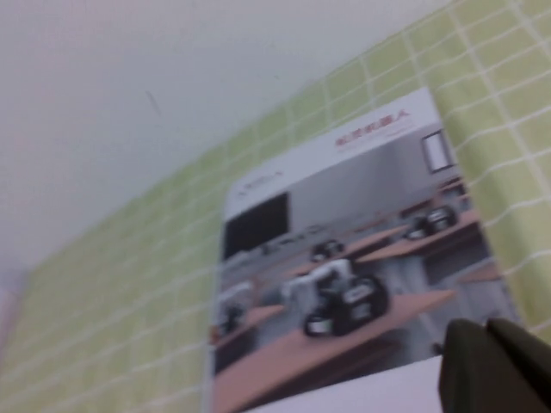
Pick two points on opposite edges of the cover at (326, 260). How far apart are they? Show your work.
Real size ~ 21.1 cm
Edge pixels: (217, 304), (472, 204)
Size in the image = sqrt((472 - 217)**2 + (304 - 204)**2) = 274 px
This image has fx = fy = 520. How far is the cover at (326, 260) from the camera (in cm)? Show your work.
Distance from the camera = focal length * real size / size in the image = 520 * 21.1 / 274 = 40.0 cm
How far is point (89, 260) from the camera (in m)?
0.640
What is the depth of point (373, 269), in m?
0.352
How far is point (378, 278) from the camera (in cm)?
34.5
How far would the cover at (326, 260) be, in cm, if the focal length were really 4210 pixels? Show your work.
Distance from the camera = focal length * real size / size in the image = 4210 * 21.1 / 274 = 324.2 cm
